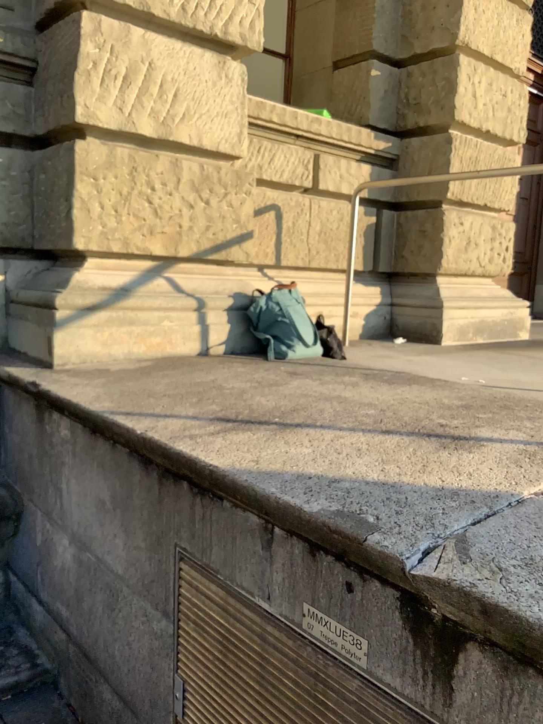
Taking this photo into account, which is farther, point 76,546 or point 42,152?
point 42,152

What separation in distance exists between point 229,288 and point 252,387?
3.68 feet

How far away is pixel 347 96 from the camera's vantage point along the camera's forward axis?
444cm

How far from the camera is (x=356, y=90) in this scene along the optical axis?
4.38m

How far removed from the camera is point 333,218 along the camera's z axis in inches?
162

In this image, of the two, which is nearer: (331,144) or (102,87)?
(102,87)

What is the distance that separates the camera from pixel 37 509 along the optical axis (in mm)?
2615

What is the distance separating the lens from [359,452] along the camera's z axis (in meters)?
1.41

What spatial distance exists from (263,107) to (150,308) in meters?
1.66

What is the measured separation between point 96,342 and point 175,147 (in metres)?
0.98

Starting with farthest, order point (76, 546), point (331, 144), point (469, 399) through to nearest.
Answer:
point (331, 144) → point (76, 546) → point (469, 399)

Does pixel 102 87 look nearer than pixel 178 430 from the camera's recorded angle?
No

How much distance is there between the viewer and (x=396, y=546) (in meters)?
0.96

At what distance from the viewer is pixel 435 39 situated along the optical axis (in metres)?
4.20

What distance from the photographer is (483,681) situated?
0.98m

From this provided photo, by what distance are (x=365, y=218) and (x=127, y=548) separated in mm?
3067

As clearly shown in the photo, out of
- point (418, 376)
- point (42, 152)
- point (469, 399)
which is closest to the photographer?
point (469, 399)

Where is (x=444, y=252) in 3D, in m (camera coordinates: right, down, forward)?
(1.23, -0.73, 4.29)

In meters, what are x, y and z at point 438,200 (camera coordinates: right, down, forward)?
(1.19, -1.09, 4.29)

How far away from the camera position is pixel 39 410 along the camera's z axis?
247 centimetres

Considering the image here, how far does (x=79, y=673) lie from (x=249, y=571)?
1.33 m

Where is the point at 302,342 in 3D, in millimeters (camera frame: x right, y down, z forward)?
(155, -57, 2900)

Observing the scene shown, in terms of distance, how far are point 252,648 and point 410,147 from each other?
381cm
